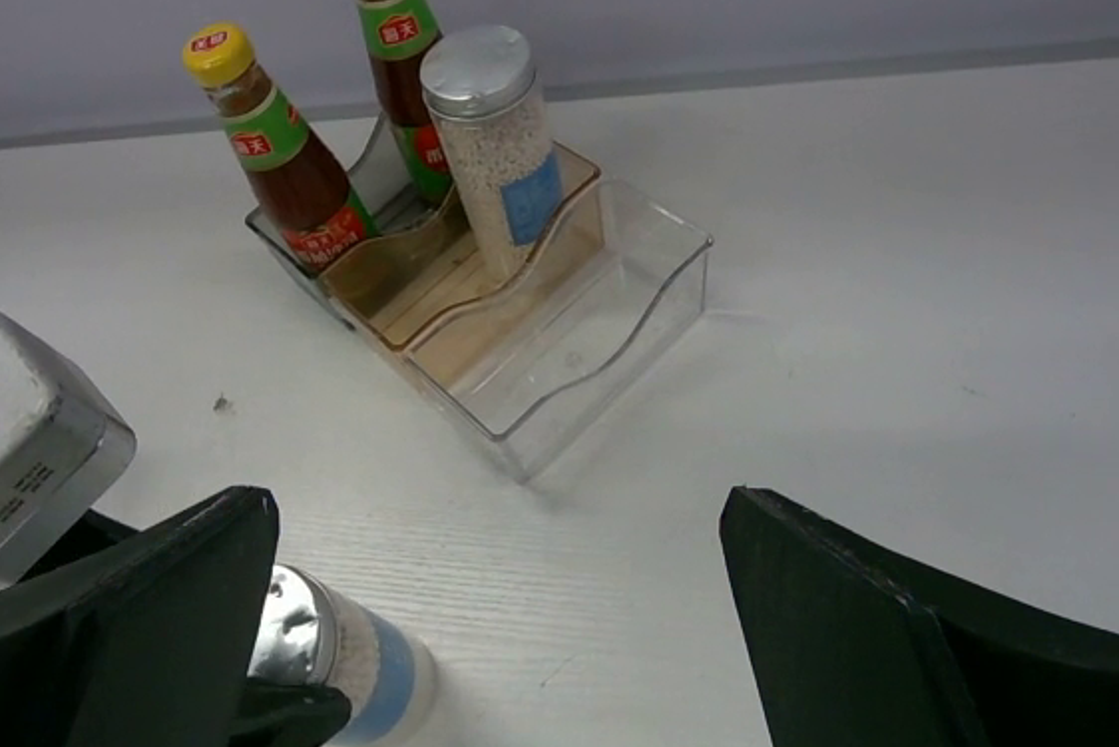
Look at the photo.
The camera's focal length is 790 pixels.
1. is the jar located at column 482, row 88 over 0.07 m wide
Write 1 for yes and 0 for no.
0
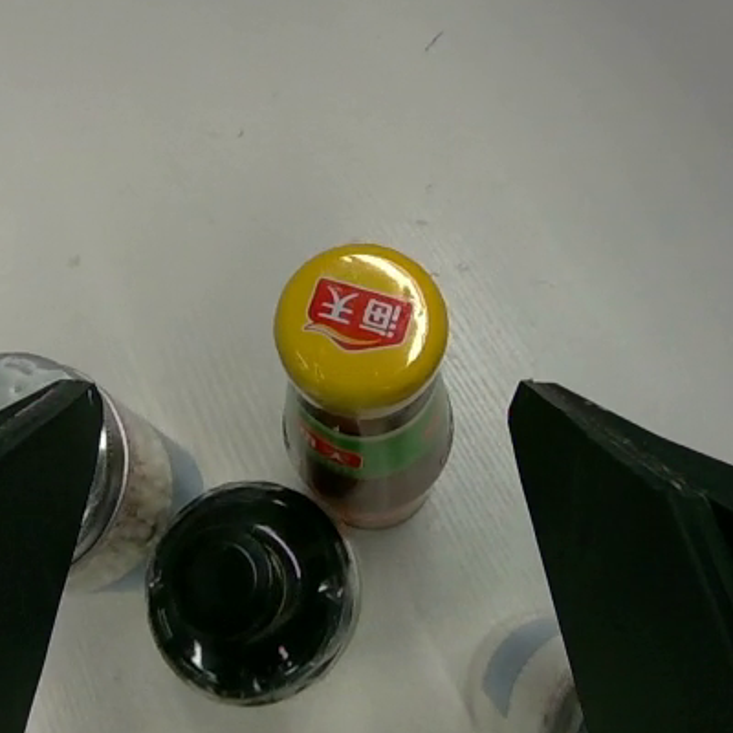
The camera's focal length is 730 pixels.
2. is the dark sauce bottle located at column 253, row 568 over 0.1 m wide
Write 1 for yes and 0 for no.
0
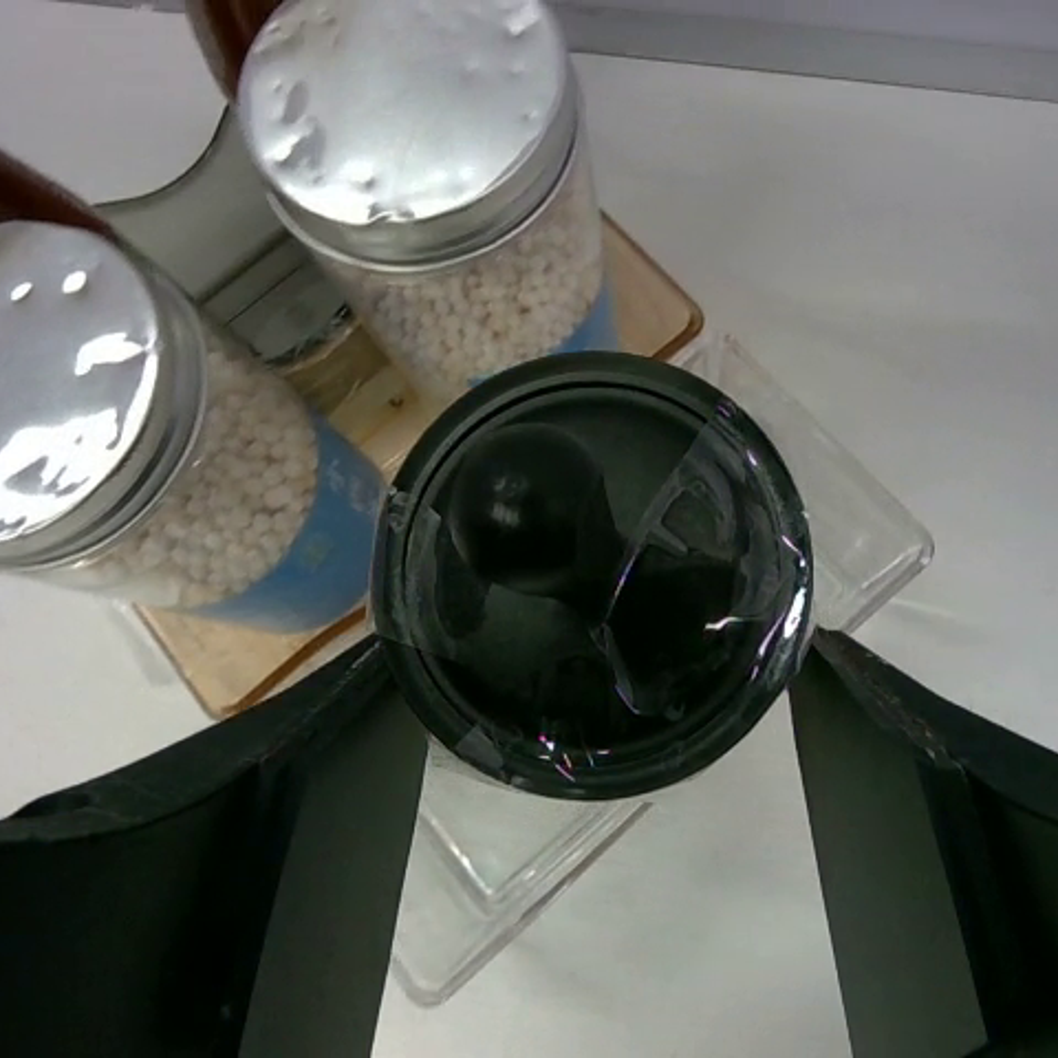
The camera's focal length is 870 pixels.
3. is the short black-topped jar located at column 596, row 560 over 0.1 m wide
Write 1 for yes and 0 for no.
0
